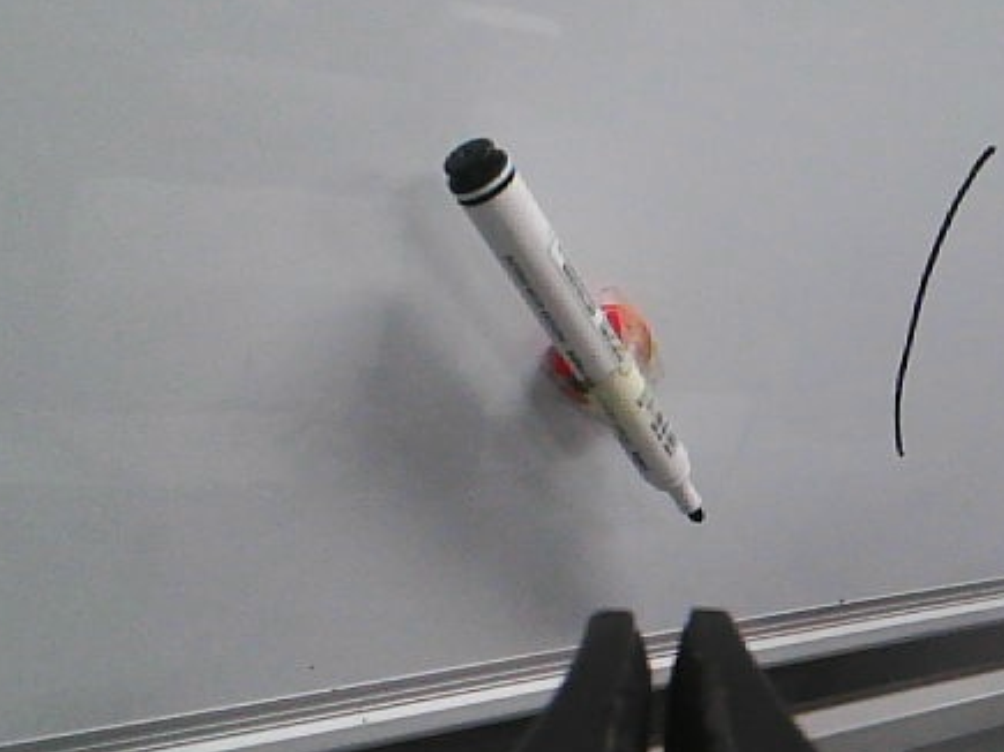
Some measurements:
(1) Exceeds 30 millimetres in width: the pen near x=488, y=185? Yes or no?
Solution: no
(2) How far back from the lens is the pen near x=488, y=185? No need to be exact. Write numbers in words.
Solution: two hundred fifty millimetres
